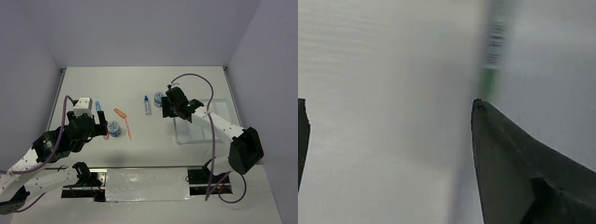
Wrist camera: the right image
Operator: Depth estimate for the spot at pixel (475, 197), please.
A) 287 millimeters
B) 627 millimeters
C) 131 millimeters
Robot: A
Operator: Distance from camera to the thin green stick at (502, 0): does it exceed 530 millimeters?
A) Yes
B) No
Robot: B
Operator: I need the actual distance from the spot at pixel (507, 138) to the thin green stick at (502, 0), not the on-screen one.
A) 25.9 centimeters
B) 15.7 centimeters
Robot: B
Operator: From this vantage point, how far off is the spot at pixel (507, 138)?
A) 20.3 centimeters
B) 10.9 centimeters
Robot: B
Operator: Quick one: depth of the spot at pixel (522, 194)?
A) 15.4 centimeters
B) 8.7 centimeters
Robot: B
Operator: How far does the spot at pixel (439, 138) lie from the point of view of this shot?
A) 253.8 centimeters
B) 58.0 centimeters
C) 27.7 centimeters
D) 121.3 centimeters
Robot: C
